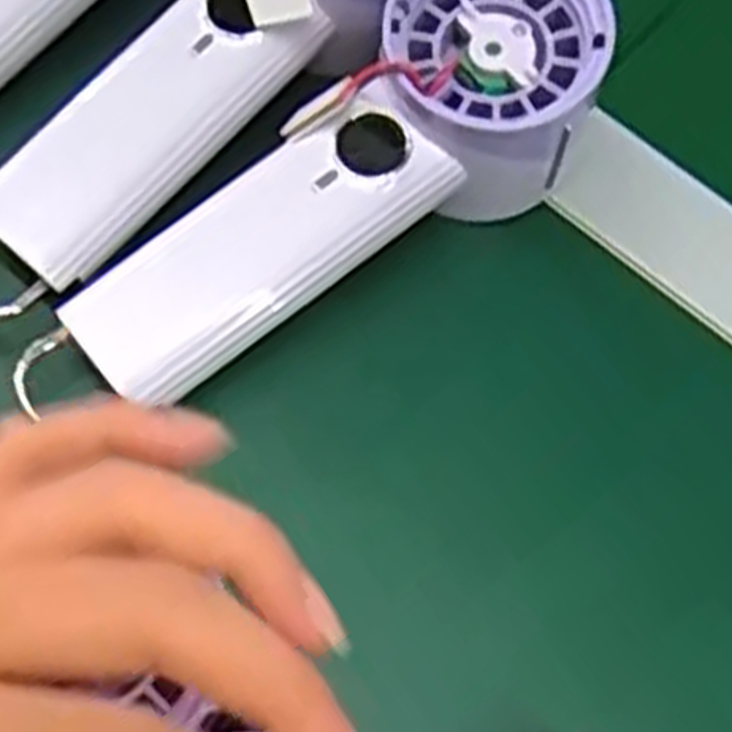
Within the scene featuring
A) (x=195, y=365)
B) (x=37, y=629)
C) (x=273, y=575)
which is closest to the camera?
(x=37, y=629)

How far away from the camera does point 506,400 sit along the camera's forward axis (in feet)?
1.231

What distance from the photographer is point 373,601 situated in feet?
1.170

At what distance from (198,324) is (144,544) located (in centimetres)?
13.0

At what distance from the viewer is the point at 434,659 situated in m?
0.359

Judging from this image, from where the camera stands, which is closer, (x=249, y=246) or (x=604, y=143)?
(x=249, y=246)

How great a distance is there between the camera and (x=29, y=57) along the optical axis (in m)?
0.376

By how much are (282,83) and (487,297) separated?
8.9cm

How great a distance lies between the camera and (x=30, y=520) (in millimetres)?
216

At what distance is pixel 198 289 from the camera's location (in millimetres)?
339

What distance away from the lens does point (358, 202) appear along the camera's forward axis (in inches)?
13.55

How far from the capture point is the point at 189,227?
0.346 m

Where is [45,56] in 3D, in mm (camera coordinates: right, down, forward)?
(-101, -98, 380)

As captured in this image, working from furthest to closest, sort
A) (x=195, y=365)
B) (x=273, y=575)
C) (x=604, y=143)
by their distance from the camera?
(x=604, y=143), (x=195, y=365), (x=273, y=575)

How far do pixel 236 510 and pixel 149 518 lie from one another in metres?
0.016

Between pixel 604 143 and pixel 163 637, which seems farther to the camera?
pixel 604 143

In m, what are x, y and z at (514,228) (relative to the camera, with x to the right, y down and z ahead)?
(0.045, -0.042, 0.383)

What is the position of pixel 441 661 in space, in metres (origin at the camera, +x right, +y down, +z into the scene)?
(0.022, 0.087, 0.360)

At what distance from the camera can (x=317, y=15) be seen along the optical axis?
35.1 centimetres

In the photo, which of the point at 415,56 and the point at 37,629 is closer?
the point at 37,629

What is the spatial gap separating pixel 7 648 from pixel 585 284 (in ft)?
0.775

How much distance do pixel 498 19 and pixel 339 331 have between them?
0.325 ft
